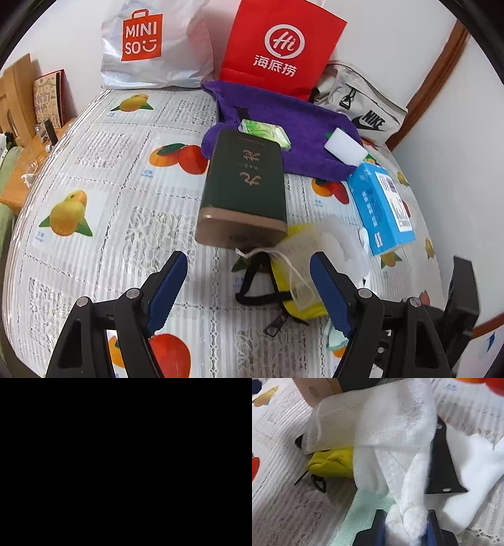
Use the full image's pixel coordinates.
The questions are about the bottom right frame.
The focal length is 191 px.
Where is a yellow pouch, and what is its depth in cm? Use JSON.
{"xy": [333, 460], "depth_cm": 13.4}
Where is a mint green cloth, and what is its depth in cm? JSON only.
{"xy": [364, 522], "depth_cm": 13.1}
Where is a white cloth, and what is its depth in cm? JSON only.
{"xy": [410, 504], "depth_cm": 11.8}
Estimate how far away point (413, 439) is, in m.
0.126
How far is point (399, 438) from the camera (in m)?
0.128
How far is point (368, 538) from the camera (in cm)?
8.8
